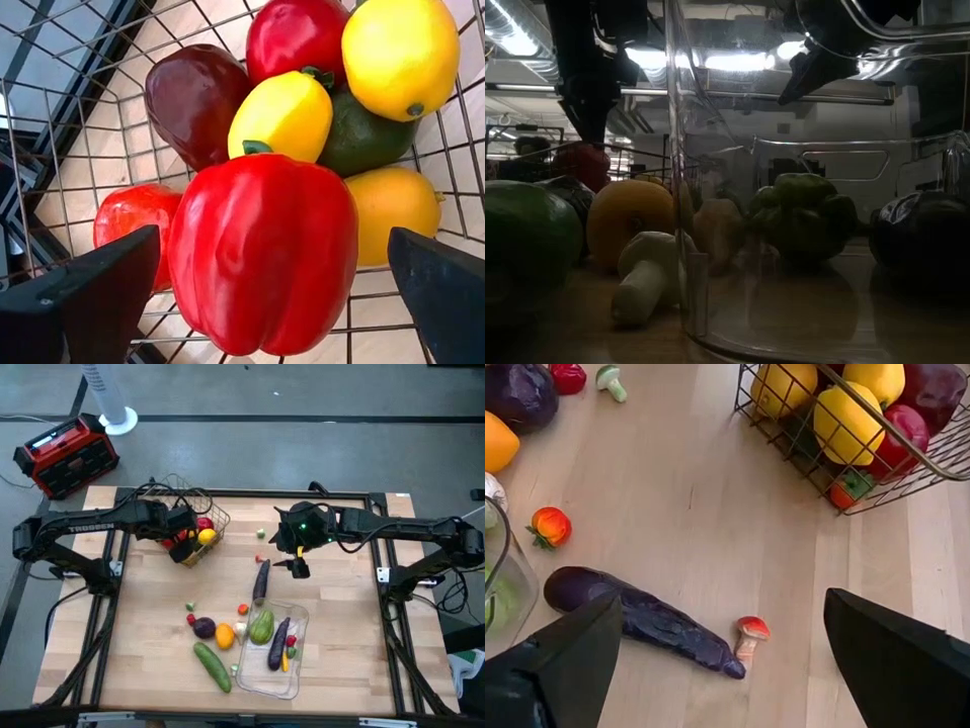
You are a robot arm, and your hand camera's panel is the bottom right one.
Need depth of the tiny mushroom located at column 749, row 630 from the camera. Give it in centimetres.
28.3 cm
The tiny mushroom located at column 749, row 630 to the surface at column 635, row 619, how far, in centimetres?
8.9 cm
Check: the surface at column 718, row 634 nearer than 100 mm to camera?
No
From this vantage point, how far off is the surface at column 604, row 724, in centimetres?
25.3 cm
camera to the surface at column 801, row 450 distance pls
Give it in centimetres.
38.1 cm
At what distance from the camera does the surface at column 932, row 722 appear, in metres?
0.071 m
